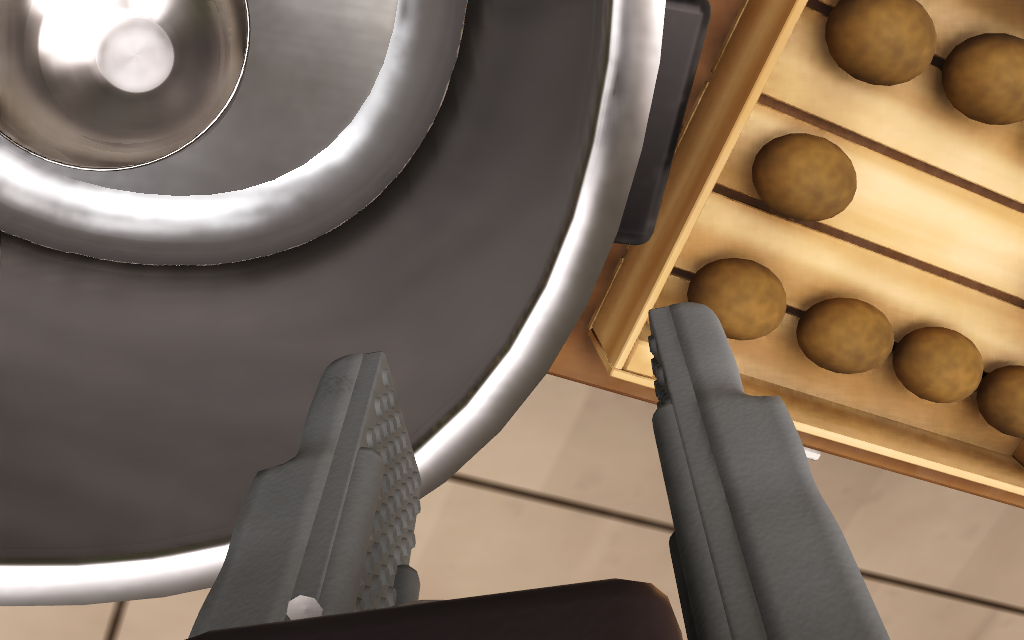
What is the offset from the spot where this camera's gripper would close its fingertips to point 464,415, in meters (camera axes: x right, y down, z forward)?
(-0.017, 0.015, 0.123)

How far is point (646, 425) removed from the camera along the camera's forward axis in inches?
62.43

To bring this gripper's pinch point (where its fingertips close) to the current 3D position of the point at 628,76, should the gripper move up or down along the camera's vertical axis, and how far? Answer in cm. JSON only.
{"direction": "up", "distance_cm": 7.7}

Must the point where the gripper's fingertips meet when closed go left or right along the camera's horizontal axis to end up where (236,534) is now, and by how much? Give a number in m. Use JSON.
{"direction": "left", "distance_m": 0.037}

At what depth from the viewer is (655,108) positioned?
280 millimetres

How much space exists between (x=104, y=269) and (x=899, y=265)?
49.7 centimetres

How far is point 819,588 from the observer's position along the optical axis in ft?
0.30

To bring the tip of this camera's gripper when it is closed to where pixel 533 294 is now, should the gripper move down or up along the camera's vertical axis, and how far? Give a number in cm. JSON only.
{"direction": "up", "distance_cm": 2.1}

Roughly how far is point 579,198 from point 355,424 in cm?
13.8

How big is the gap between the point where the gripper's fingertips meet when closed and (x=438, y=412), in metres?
0.13

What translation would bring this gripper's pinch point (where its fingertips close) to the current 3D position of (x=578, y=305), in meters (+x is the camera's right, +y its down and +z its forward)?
(0.016, -0.018, 0.113)

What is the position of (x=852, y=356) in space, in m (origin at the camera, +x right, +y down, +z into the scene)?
(0.221, 0.024, 0.605)

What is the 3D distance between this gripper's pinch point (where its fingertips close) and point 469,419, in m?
0.13

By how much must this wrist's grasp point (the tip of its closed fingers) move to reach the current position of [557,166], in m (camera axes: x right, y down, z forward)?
(0.011, -0.059, 0.117)

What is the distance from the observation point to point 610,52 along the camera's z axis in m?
0.24

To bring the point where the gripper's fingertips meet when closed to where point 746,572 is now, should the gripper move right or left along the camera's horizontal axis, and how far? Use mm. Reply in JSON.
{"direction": "right", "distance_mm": 21}

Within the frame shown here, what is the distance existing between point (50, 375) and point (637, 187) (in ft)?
0.80

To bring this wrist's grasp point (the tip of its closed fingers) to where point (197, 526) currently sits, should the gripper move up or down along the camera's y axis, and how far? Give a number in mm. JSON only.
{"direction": "down", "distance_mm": 52}

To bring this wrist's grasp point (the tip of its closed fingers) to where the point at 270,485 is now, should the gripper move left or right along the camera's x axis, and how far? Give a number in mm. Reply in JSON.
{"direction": "left", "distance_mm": 35}

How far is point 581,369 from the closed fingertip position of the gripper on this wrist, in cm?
48.1
